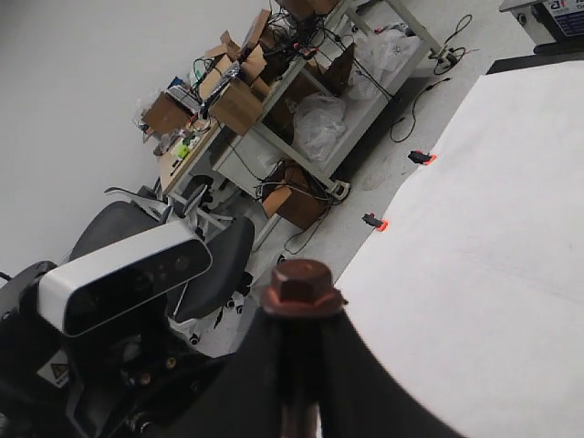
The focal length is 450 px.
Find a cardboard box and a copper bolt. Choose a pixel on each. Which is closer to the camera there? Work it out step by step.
Cardboard box: at (165, 116), depth: about 341.2 cm
Copper bolt: at (301, 291), depth: about 10.6 cm
Compare the depths: 10.6 < 341.2
Closer to the camera: copper bolt
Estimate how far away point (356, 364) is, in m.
0.086
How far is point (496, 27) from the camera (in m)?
2.543
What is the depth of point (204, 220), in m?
3.334
